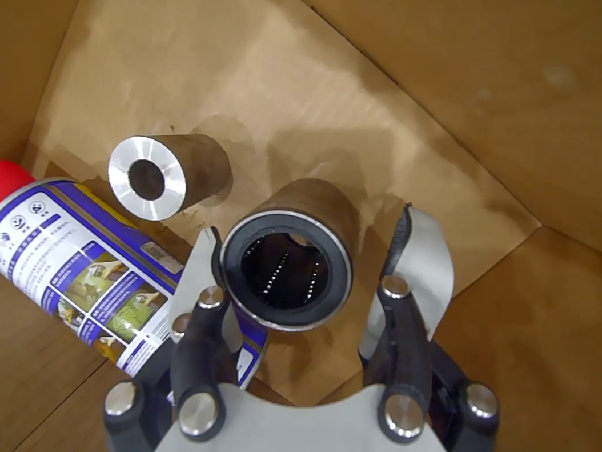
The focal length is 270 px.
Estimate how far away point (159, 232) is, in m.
0.184
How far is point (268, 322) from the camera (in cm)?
10.2
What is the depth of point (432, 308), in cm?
9.1
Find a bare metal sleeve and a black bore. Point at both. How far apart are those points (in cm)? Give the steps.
Bare metal sleeve: pixel (165, 176), depth ≈ 11.8 cm
Black bore: pixel (288, 272), depth ≈ 12.3 cm
Gap in the image plane ≈ 6.8 cm
Depth gap = 12.3 − 11.8 = 0.5 cm
Straight-line distance = √(gap in the image plane² + depth gap²) = √(6.8² + 0.5²) = 6.8 cm
